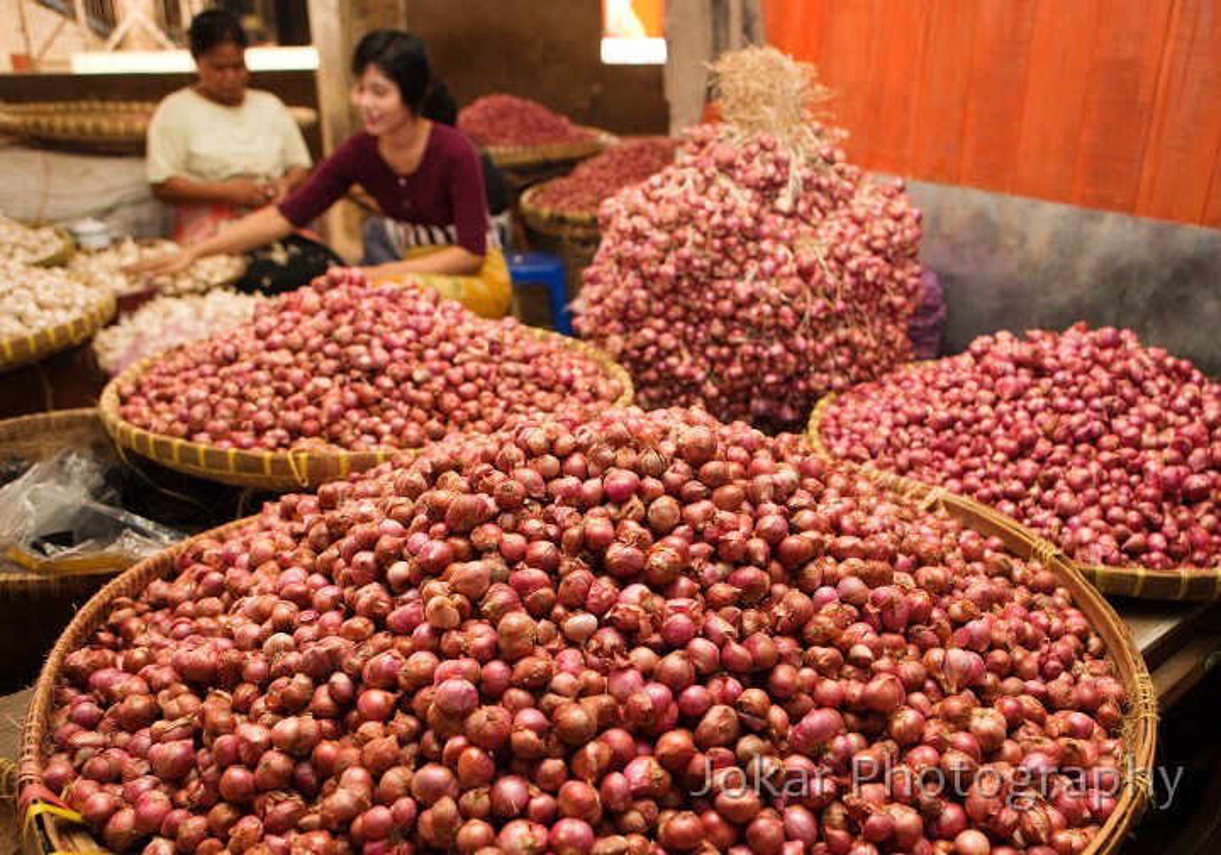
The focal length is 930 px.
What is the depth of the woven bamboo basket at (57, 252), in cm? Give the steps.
Edge pixels: (64, 229), (48, 267)
Physical span ≈ 17.4 cm
Apparent span = sqrt((64 - 48)^2 + (267 - 229)^2) = 41 px
Depth = focal length * physical span / apparent span = 930 * 17.4 / 41 = 394.7 cm
